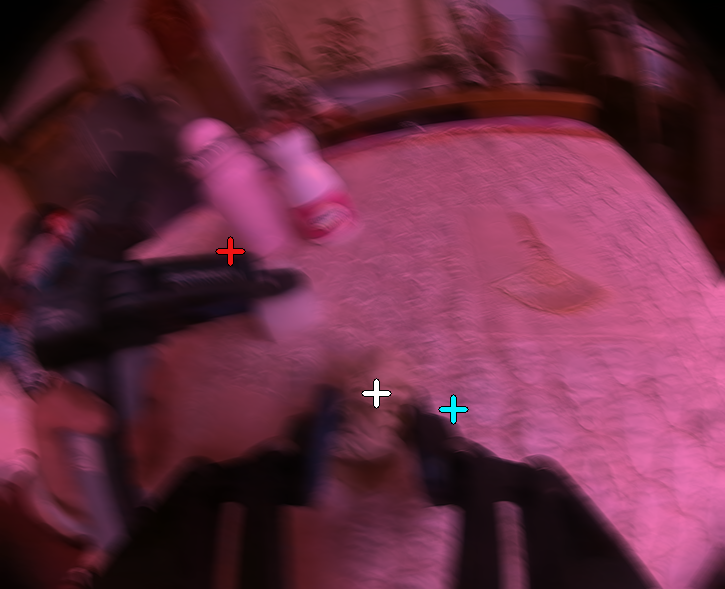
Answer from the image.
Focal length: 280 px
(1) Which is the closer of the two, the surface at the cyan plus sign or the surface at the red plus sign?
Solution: surface at the cyan plus sign
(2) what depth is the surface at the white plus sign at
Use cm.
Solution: 10.6
